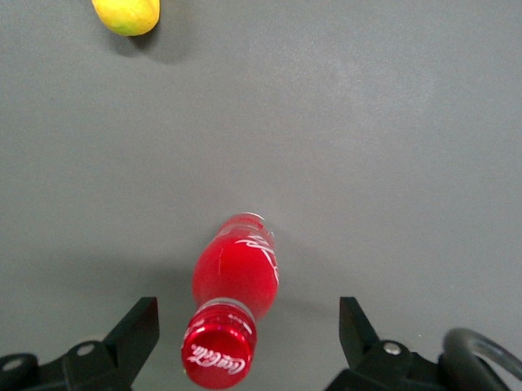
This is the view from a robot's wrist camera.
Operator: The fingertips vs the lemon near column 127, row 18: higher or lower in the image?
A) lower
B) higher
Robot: A) lower
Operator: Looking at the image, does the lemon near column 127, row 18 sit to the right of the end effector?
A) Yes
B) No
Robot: B) No
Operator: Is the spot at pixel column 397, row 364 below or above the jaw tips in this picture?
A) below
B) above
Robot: A) below
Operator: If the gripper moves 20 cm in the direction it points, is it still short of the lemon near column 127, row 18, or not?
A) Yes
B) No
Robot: B) No
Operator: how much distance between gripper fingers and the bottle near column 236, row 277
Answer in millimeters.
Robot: 19 mm
